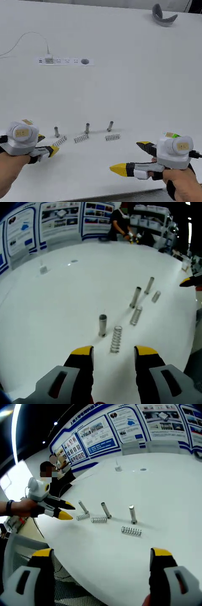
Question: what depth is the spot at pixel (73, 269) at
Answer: 35.9 cm

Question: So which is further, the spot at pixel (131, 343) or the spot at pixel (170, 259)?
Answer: the spot at pixel (170, 259)

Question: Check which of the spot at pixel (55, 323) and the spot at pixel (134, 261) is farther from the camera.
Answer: the spot at pixel (134, 261)

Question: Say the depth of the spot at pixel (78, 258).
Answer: 46.7 cm

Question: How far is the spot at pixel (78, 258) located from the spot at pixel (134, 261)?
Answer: 33.2 cm

